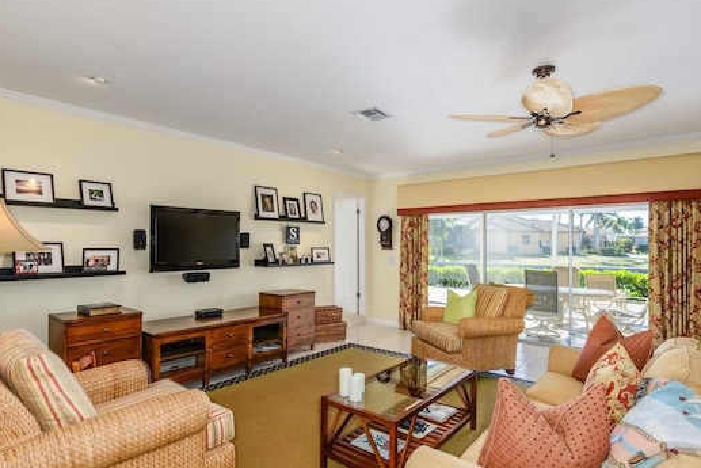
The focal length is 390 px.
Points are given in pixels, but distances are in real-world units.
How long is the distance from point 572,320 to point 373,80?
4077 millimetres

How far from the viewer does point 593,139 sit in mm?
4312

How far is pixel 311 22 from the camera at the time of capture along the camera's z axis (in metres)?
2.19

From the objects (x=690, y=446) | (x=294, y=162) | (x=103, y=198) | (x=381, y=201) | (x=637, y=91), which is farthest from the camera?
(x=381, y=201)

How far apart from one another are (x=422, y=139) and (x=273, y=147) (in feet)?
5.93

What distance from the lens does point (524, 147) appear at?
4702 mm

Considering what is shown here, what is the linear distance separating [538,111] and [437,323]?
2.58m

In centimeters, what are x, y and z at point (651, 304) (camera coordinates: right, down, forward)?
(333, 78, 420)

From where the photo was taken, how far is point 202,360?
371 cm

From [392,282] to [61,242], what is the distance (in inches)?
174

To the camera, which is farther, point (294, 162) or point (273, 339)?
point (294, 162)

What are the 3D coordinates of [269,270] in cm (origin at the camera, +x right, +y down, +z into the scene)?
(-105, 48, 516)

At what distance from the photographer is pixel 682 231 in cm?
406

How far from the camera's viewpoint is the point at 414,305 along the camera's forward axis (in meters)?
6.05

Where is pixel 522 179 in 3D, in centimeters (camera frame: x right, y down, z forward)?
(229, -71, 518)

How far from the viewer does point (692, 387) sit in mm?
1429

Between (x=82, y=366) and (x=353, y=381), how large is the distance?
175 centimetres

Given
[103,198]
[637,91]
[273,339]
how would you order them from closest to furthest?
[637,91] < [103,198] < [273,339]

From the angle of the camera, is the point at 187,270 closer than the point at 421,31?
No

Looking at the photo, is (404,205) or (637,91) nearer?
(637,91)

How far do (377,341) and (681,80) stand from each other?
4.22 m

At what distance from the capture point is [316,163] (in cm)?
573

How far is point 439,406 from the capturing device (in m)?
2.86
